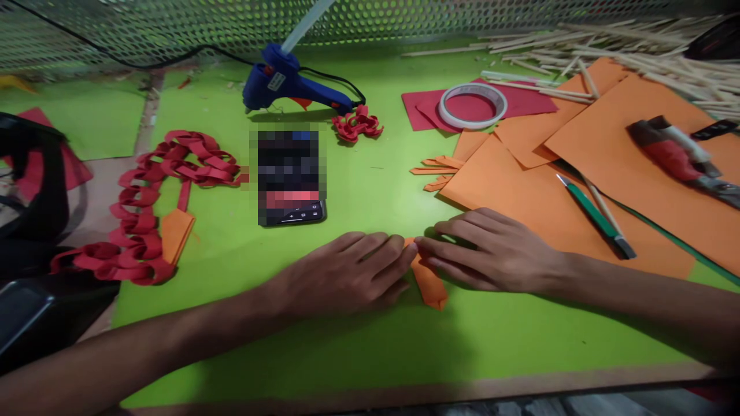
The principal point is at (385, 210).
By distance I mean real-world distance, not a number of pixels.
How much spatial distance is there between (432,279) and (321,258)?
5.01 inches

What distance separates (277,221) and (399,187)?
159mm

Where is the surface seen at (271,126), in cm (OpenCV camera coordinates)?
(-15.4, -15.0, 24.6)

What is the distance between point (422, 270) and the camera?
0.21m

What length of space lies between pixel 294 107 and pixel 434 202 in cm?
26.3

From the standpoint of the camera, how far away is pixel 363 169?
243mm

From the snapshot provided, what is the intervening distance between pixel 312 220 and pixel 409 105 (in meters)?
0.25

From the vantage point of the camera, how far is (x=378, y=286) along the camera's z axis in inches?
6.26

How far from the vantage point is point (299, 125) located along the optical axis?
24.9cm

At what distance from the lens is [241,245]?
8.49 inches

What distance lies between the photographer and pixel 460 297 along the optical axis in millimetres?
203

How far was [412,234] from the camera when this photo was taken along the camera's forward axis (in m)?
0.22

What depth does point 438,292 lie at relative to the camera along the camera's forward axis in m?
0.20

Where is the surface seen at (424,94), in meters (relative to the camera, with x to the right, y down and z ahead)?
(0.058, -0.226, 0.271)

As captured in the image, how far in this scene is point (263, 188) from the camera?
301 mm

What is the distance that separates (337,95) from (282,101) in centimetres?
9.1

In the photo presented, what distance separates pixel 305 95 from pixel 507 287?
0.35 meters

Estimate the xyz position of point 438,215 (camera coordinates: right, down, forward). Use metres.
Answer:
(0.066, 0.010, 0.227)
